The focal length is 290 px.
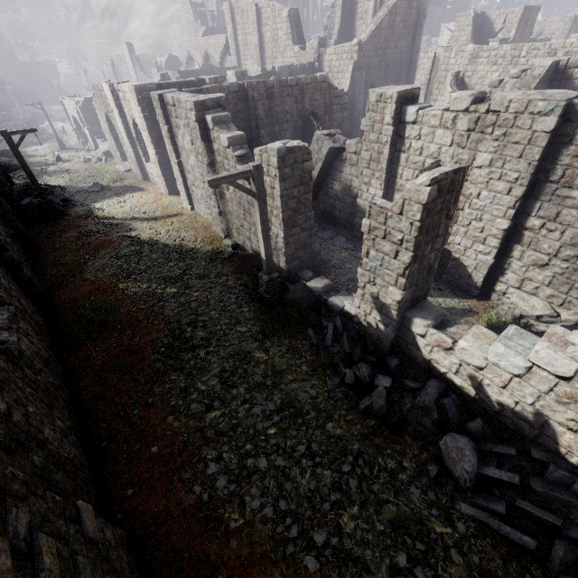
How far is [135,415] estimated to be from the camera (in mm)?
7227

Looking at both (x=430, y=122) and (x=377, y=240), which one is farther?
(x=430, y=122)

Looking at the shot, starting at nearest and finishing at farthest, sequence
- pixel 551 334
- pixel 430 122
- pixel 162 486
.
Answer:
pixel 551 334 < pixel 162 486 < pixel 430 122

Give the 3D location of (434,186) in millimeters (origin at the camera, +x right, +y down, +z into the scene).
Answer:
(2527, -1776, 5008)

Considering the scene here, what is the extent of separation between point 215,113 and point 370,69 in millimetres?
24497

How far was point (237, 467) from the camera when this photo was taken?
20.4ft

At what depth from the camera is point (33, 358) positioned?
6.48m

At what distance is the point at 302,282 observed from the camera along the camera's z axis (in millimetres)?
10672

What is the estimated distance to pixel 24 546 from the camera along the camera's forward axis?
2.83 metres

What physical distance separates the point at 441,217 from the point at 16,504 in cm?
748

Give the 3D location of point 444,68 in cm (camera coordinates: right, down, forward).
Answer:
(1281, -1816, 2377)

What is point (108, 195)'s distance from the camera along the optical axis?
20766 mm

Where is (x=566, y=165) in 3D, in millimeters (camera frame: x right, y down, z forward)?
(7053, -3131, 7340)

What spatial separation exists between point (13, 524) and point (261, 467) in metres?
4.23

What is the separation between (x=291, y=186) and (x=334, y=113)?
15.5 m

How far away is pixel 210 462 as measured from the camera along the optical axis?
6.27 metres

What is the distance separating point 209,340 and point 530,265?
33.7ft

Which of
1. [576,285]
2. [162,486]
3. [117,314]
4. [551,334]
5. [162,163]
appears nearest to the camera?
[551,334]

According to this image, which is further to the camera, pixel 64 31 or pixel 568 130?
pixel 64 31

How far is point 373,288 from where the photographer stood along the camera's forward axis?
7172 mm

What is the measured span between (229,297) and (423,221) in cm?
742

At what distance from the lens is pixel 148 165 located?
2169 cm

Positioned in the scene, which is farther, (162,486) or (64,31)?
(64,31)
